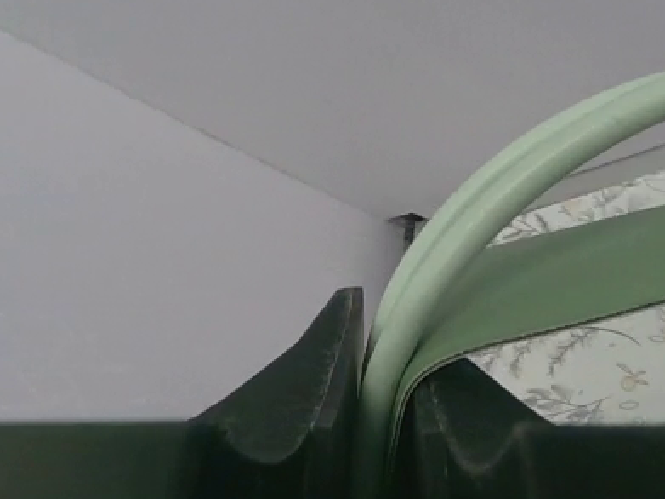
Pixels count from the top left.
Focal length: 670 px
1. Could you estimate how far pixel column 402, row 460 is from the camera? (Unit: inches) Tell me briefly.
The depth of pixel column 402, row 460 is 3.8 in.
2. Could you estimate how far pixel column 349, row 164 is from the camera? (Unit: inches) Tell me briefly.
The depth of pixel column 349, row 164 is 20.7 in.
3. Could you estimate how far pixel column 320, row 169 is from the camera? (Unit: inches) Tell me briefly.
The depth of pixel column 320, row 169 is 21.3 in.
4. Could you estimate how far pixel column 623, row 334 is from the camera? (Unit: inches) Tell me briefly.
The depth of pixel column 623, row 334 is 15.1 in.
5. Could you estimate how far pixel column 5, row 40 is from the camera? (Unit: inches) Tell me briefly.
The depth of pixel column 5, row 40 is 17.1 in.
